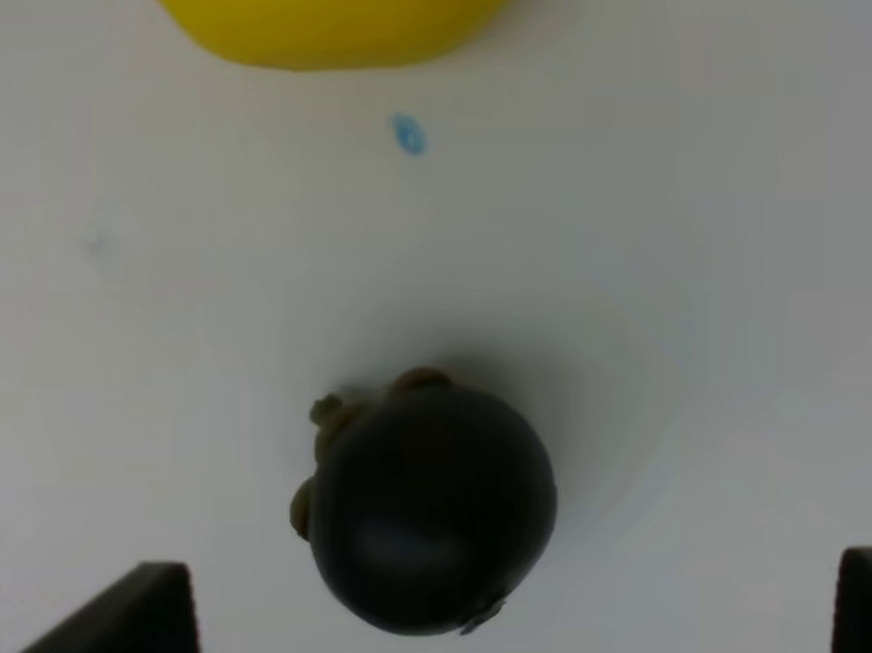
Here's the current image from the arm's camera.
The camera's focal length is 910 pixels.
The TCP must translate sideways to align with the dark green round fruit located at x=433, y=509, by 0.7 inches left.
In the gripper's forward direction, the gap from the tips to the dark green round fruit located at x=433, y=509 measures 3.3 inches.
